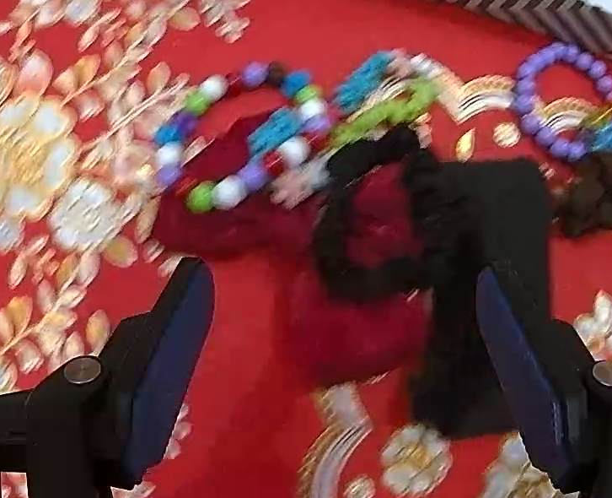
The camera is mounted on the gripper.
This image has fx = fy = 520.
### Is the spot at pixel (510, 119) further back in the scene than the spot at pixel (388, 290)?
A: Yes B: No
A

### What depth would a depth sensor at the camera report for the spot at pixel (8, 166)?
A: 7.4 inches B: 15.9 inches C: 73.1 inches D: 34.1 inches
A

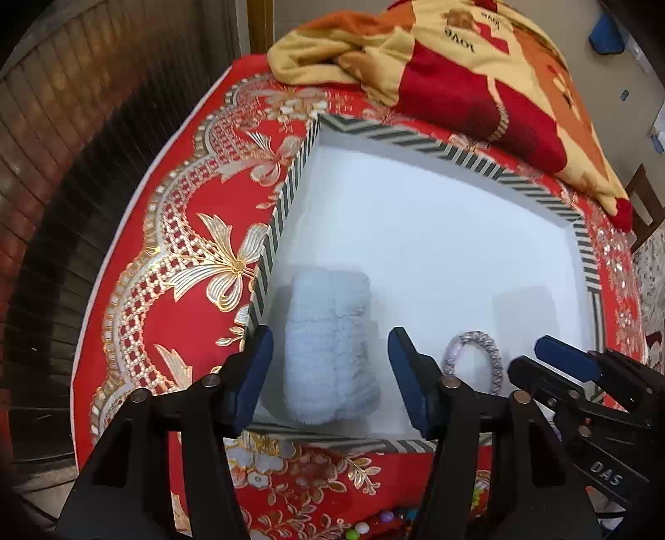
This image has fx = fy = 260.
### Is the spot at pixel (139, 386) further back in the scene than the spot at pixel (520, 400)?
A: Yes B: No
A

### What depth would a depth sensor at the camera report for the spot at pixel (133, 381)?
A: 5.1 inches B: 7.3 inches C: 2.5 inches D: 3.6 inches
A

